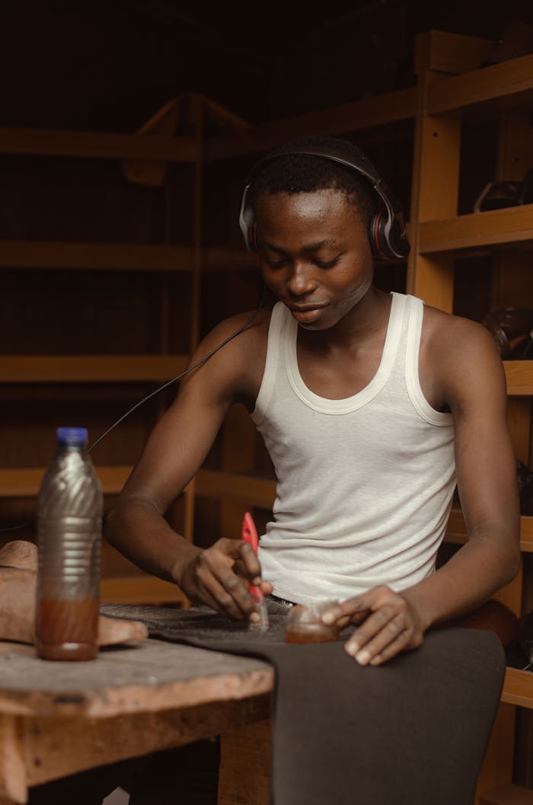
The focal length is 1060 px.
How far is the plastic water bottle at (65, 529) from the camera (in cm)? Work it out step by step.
Edge pixels: (71, 426), (66, 661)
Physical size ≈ 27.5 cm
Size in the image = √((71 - 66)² + (661 - 426)²) = 235 px
Distance from the camera = focal length × physical size / size in the image = 1060 × 27.5 / 235 = 124.0 cm
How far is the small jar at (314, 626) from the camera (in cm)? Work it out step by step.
Edge pixels: (285, 631), (338, 631)
Physical size ≈ 6.9 cm
Size in the image = 338 - 285 = 53 px
Distance from the camera = focal length × physical size / size in the image = 1060 × 6.9 / 53 = 138.0 cm
